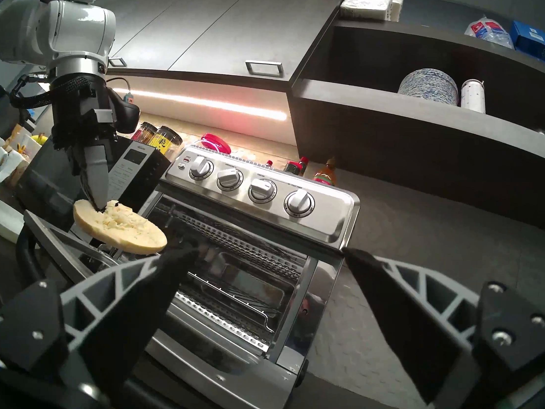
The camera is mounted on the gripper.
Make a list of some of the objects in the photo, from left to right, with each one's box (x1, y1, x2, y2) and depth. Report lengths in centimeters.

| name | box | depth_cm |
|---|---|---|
| black microwave | [15, 136, 170, 231] | 55.3 |
| yellow label jar | [149, 126, 182, 155] | 83.6 |
| red plastic lid | [201, 133, 231, 154] | 85.9 |
| sauce bottle | [313, 157, 336, 186] | 65.3 |
| blue white woven basket | [398, 68, 459, 106] | 60.9 |
| white canister | [460, 79, 485, 114] | 54.8 |

